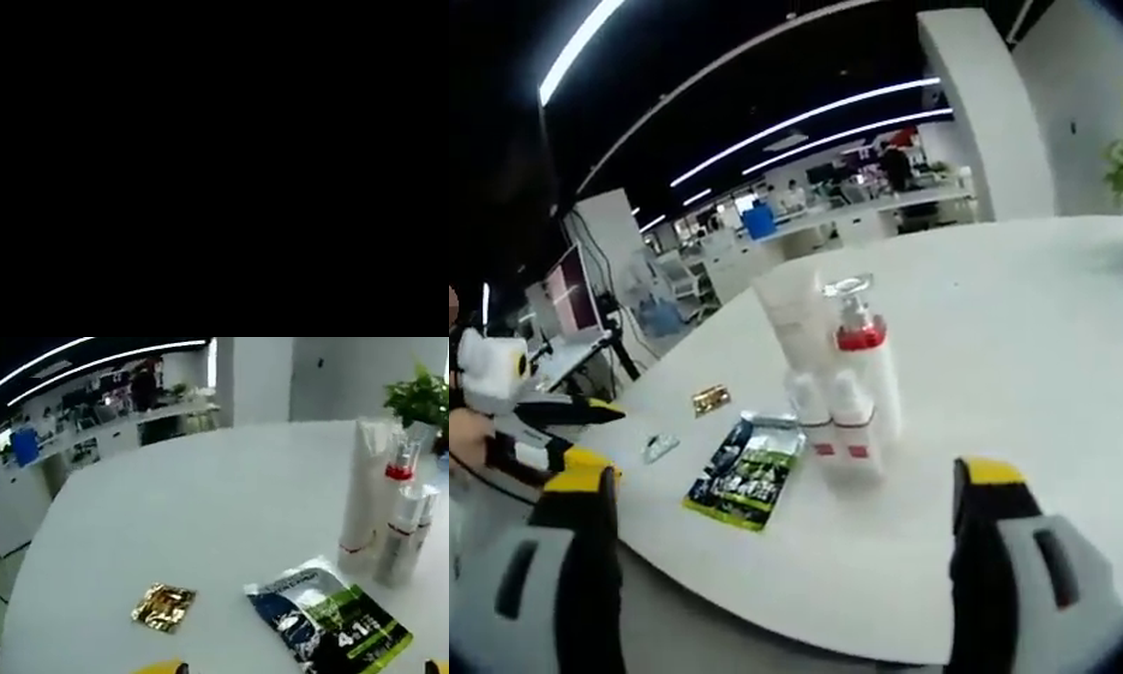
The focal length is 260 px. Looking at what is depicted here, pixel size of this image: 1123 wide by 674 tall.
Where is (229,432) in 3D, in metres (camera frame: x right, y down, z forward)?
(0.009, -0.316, 1.078)

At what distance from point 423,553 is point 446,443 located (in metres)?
0.814

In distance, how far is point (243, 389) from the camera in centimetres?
259.6

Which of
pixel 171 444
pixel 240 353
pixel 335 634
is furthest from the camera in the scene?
pixel 240 353

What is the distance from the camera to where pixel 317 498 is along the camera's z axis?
45.9 centimetres

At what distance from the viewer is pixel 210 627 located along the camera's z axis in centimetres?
24.0

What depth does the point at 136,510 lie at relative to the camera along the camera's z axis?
1.666 feet

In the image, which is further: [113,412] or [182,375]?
[182,375]

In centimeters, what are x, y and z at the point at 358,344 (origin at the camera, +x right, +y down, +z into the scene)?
(130.1, -196.2, 222.4)

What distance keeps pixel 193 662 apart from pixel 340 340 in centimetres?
338.1

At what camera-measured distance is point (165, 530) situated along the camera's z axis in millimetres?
421

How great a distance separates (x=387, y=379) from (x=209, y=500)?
2.627 meters

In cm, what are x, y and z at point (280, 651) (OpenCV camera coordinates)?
(4.6, 13.4, 20.3)

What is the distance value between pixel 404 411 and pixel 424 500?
0.829 meters

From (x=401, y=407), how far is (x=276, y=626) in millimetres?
979

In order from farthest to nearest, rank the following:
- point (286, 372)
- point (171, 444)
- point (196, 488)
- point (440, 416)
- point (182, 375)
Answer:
point (182, 375) > point (286, 372) > point (171, 444) > point (440, 416) > point (196, 488)

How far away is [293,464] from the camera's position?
63.6 centimetres

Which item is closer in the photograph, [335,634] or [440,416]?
[335,634]

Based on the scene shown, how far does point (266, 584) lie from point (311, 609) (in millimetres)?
63

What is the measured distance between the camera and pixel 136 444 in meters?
2.198

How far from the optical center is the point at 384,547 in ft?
0.764

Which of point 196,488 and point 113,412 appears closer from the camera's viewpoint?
point 196,488

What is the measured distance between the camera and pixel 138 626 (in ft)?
0.833
